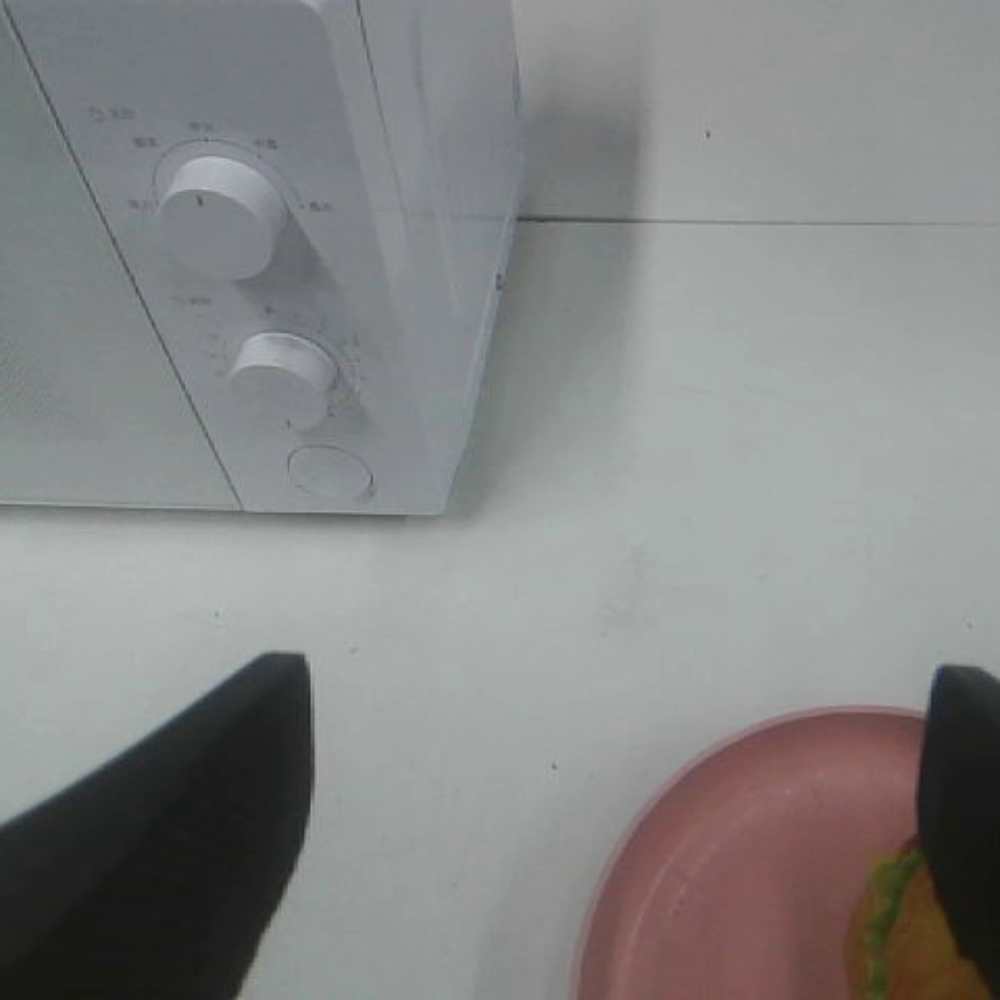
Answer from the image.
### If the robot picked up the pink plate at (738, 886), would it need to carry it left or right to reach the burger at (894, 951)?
Right.

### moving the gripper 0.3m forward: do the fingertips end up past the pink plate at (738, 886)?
Yes.

